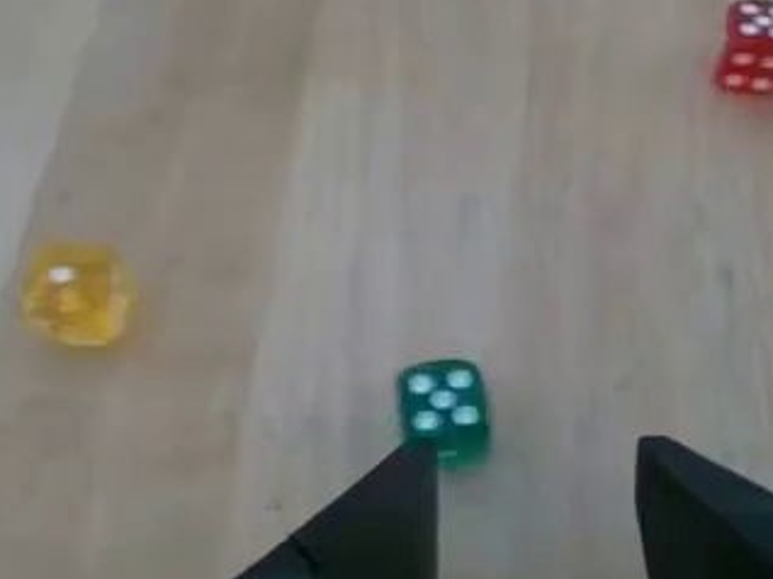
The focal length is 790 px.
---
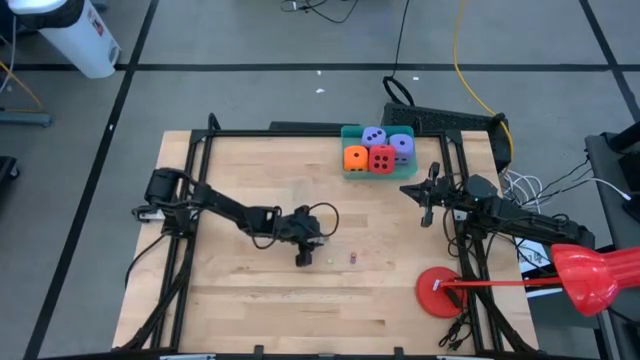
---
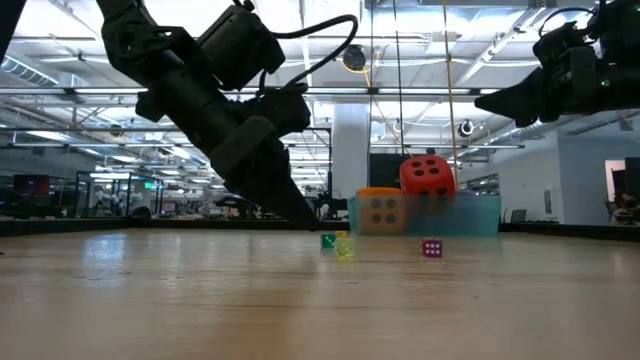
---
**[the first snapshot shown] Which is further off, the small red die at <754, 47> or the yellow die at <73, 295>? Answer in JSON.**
{"answer": "small red die"}

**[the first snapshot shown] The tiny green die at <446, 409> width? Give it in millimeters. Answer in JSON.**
{"answer_mm": 14}

